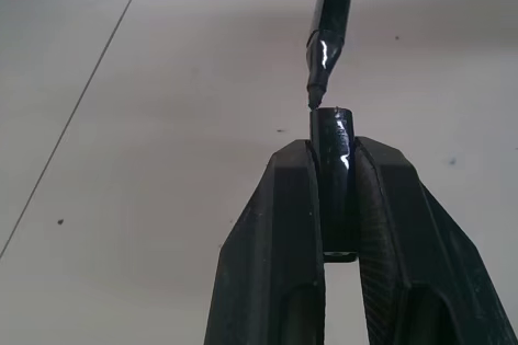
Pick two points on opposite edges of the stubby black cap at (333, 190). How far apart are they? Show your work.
Physical size ≈ 3.3 cm
Edges: (331, 107), (335, 262)
Size in the image = √((335 − 331)² + (262 − 107)²) = 155 px
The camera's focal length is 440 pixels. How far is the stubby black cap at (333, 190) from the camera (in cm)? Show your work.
Depth = focal length × physical size / size in the image = 440 × 3.3 / 155 = 9.4 cm
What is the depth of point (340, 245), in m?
0.085
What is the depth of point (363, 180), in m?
0.082
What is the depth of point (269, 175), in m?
0.078
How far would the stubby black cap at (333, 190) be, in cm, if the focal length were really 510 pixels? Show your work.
Depth = focal length × physical size / size in the image = 510 × 3.3 / 155 = 10.9 cm
